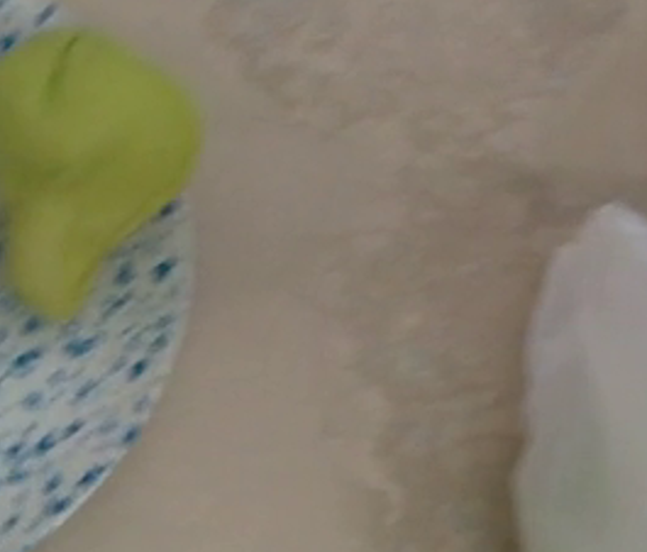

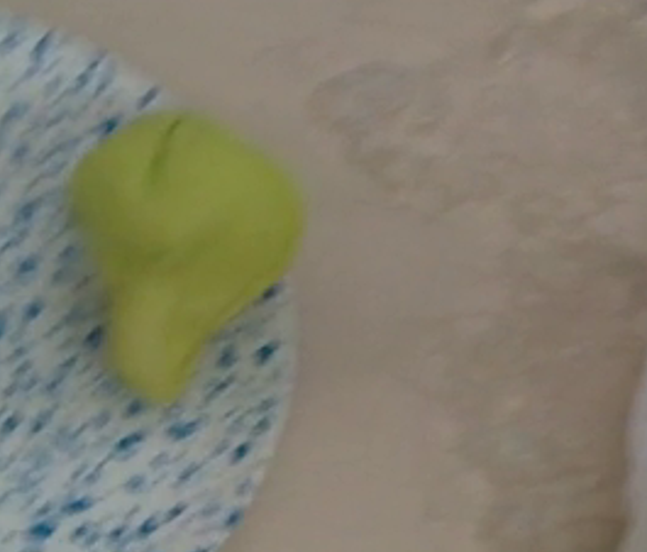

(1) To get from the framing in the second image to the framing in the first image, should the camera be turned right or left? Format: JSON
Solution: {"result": "right"}
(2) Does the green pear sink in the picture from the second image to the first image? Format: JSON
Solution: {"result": "no"}
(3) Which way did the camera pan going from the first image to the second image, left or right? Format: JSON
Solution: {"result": "left"}
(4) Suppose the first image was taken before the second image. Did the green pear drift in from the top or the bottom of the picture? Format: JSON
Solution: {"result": "the top"}
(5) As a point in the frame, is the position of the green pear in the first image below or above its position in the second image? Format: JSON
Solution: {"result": "above"}
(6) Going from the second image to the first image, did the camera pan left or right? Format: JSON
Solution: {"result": "right"}
